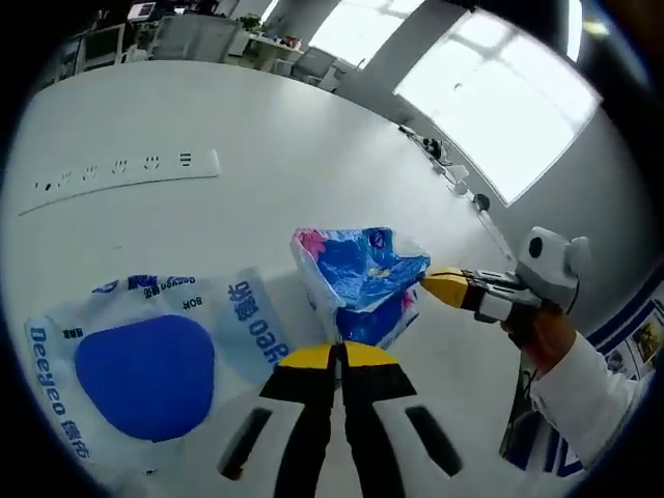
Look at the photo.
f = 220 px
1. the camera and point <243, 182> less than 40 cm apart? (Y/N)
Y.
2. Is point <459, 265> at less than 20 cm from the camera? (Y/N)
N.
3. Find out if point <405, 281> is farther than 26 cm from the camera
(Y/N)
N.
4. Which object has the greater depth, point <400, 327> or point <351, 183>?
Point <351, 183>.
